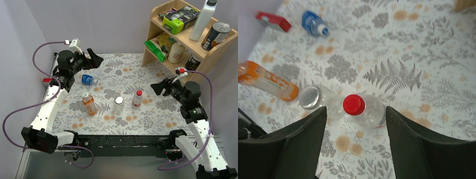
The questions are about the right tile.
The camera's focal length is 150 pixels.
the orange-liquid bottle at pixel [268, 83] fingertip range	13.2 in.
